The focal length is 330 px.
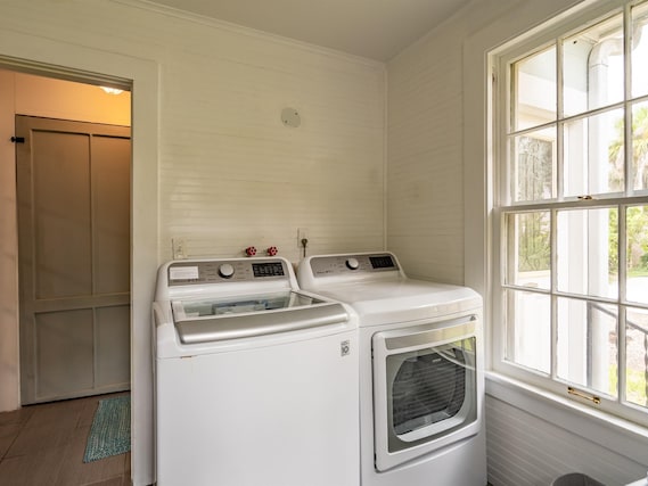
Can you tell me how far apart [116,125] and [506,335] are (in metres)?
3.16

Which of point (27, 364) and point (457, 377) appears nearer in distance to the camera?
point (457, 377)

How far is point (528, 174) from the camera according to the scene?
161 centimetres

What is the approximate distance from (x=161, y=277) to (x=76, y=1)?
4.63 feet

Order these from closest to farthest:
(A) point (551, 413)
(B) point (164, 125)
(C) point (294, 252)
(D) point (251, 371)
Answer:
(D) point (251, 371) < (A) point (551, 413) < (B) point (164, 125) < (C) point (294, 252)

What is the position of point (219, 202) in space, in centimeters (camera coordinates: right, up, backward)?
(-62, 24, -188)

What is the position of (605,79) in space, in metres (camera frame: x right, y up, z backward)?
(1.11, 0.65, -1.34)

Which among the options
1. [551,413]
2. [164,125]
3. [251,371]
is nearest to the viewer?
[251,371]

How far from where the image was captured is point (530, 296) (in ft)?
5.24

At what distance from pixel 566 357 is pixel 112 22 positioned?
8.81 ft

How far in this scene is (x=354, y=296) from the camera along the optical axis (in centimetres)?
149

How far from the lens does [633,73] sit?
1.24m

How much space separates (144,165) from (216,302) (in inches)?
32.9

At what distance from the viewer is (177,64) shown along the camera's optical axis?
177 cm

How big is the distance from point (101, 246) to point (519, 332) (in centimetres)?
300

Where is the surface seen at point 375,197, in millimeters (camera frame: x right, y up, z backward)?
(368, 331, -2386)

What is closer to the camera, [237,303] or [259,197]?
[237,303]

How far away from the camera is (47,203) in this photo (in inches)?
95.8

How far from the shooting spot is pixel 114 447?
1942mm

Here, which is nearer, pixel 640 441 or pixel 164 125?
pixel 640 441

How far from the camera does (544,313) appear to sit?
5.06 ft

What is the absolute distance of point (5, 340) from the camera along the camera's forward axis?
2.26 meters

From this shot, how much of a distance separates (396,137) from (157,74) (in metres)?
1.53
